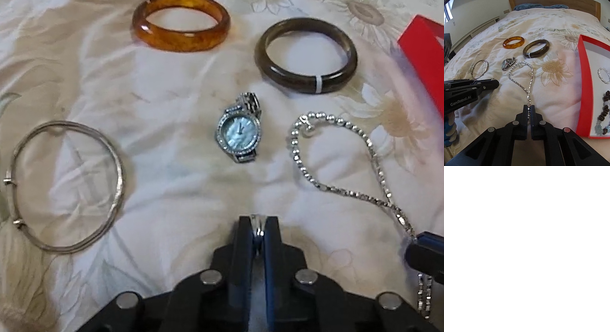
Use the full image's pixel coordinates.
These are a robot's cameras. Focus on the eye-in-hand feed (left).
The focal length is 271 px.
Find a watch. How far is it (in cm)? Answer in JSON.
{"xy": [241, 132], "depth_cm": 14.1}
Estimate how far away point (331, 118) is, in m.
0.16
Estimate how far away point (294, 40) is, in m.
0.20
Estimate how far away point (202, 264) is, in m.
0.10
